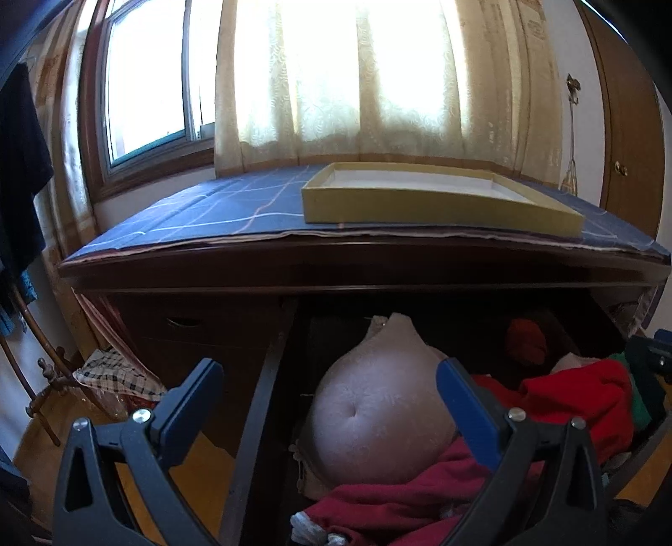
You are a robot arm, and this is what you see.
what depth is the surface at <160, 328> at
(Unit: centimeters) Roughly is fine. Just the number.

33

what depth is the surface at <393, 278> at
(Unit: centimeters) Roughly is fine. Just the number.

21

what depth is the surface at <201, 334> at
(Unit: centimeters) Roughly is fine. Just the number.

32

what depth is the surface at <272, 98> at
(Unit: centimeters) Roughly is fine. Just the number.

56

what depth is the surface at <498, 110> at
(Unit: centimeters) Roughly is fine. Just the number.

50

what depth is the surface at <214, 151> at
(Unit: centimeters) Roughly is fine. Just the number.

69

